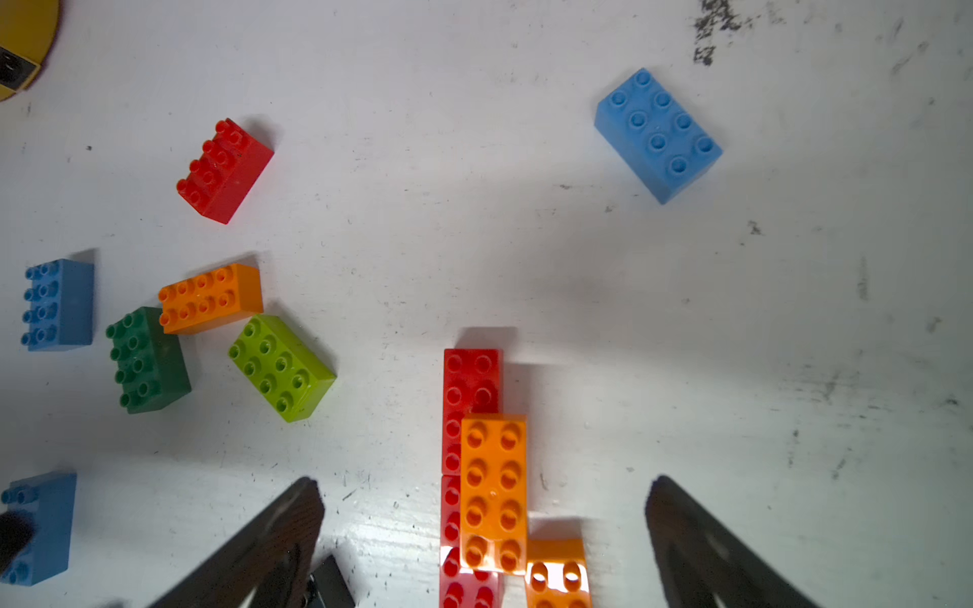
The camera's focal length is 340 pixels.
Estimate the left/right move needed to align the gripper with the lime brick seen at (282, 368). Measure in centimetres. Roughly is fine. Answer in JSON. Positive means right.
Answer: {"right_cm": -13}
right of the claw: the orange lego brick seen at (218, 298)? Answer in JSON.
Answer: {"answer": false}
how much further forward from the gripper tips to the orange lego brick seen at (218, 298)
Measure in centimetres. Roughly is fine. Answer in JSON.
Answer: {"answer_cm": 14}
